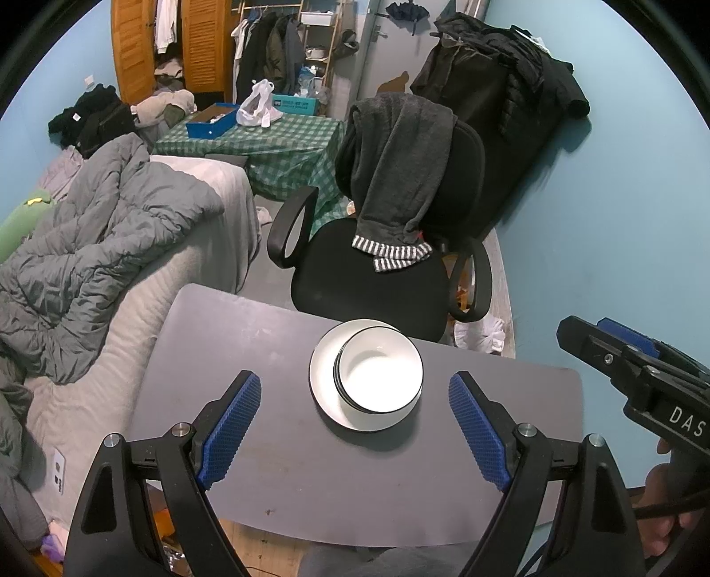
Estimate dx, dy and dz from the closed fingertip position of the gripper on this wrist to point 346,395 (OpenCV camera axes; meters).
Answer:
(-0.007, 0.076, 0.170)

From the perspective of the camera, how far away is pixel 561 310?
2.059 ft

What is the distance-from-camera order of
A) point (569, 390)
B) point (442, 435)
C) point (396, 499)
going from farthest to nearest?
point (569, 390)
point (442, 435)
point (396, 499)

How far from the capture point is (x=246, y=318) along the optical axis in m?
0.43

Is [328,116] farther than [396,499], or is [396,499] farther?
[328,116]

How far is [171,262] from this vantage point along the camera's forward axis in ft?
2.33

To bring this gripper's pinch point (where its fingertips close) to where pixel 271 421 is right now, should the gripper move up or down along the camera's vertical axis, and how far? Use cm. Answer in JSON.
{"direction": "down", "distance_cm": 14.8}

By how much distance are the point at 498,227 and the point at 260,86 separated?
5.111ft

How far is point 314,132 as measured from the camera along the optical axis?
4.313ft

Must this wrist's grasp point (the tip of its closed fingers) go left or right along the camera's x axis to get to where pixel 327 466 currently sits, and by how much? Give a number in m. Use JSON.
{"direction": "left", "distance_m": 0.037}

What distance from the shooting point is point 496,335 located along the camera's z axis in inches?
33.90

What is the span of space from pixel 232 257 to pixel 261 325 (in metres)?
0.75

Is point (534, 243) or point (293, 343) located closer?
point (293, 343)

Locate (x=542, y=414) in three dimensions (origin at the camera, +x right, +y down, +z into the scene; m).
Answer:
(0.404, 0.245, 0.436)

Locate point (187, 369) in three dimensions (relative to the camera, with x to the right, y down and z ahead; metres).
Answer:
(-0.266, 0.113, 0.371)

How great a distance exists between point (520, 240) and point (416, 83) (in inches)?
32.53

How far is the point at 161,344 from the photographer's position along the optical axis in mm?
376

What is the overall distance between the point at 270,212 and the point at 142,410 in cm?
130.1

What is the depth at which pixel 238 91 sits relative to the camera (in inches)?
54.24

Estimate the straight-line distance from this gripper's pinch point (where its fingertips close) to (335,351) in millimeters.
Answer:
259

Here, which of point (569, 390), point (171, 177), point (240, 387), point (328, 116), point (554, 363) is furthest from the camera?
point (328, 116)

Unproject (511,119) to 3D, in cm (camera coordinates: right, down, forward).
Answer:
(50.4, -57.3, 61.1)

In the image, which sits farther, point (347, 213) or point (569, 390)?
point (347, 213)

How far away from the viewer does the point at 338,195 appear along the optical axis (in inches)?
55.92

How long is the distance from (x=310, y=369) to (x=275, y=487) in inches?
7.61

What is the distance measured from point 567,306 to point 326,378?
702mm

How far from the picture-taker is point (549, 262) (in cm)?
71.2
